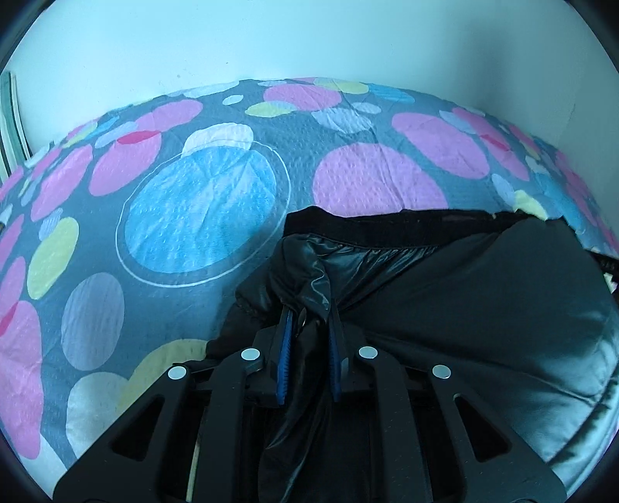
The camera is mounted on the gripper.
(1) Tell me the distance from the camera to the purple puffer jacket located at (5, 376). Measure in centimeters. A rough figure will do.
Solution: I can't see the purple puffer jacket here.
